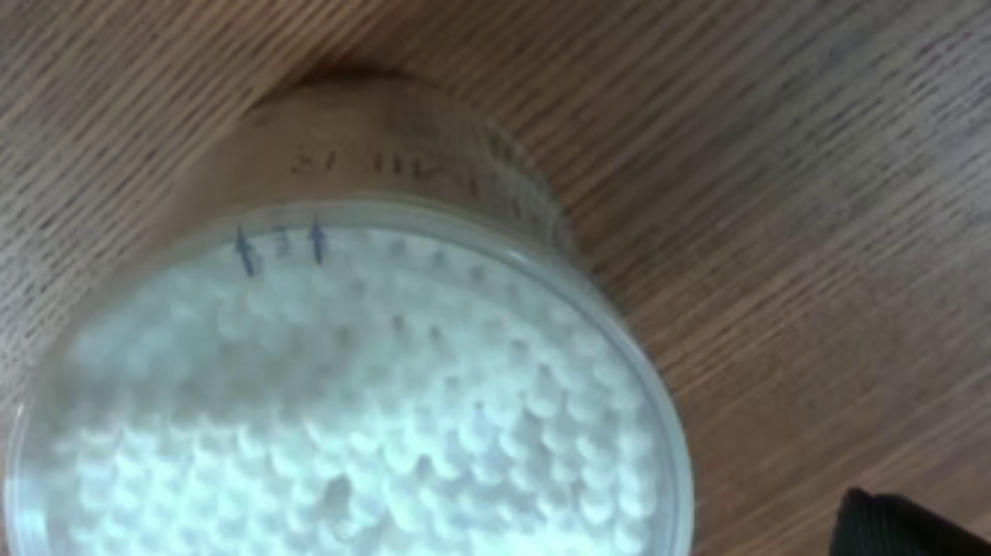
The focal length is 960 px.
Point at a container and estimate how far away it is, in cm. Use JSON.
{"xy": [351, 469], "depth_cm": 11.4}
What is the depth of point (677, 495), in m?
0.111
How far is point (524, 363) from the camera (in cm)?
10.8
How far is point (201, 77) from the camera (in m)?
0.179
